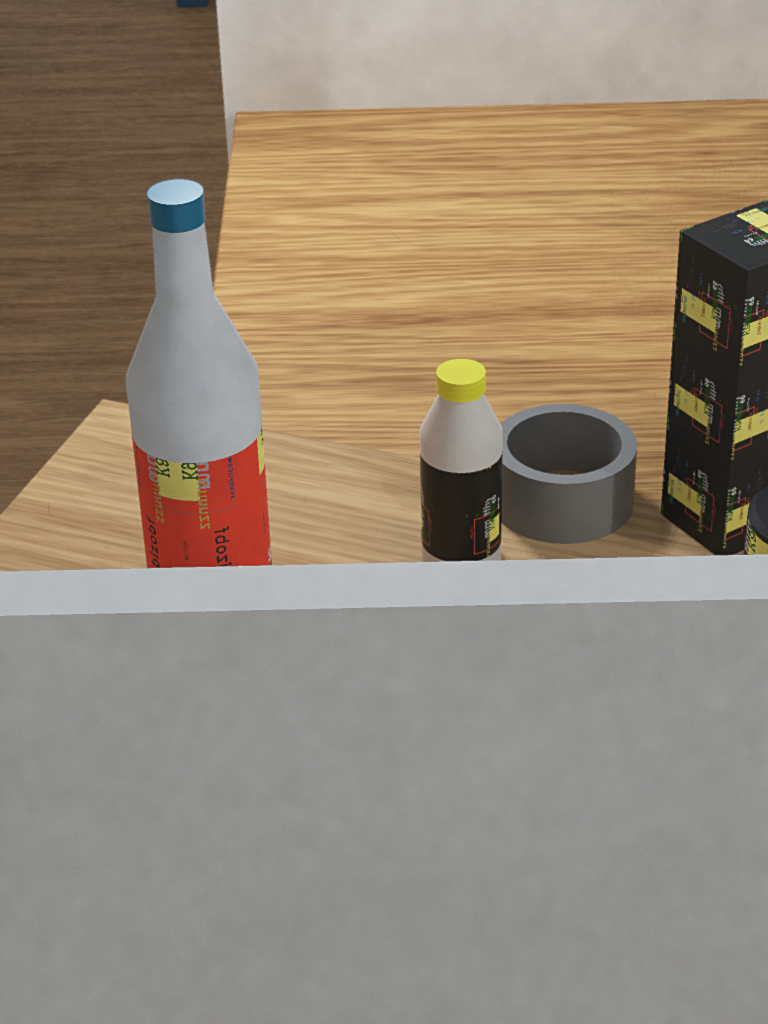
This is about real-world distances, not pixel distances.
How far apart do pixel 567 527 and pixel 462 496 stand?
0.315 feet

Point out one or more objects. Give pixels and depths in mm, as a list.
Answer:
- bottle [195, 406]: 1127 mm

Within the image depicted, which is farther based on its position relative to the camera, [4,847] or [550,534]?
[550,534]

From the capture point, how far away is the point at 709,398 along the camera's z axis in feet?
4.139

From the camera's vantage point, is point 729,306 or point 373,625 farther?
point 729,306

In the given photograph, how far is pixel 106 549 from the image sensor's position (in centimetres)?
133.6

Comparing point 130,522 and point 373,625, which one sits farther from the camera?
point 130,522

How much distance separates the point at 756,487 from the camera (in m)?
1.292

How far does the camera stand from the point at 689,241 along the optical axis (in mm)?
1225

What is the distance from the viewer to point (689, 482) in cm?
131.1

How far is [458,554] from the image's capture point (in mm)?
1286

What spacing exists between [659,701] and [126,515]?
839 mm

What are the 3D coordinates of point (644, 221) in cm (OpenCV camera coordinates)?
(21.9, -24.4, 169.8)

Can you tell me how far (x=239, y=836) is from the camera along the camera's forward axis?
59.8 cm

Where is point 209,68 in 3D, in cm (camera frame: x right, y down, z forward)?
(-36.5, -92.7, 422.8)

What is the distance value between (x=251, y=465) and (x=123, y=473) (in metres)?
0.260

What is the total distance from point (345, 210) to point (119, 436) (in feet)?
1.247

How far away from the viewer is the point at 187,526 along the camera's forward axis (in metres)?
1.174
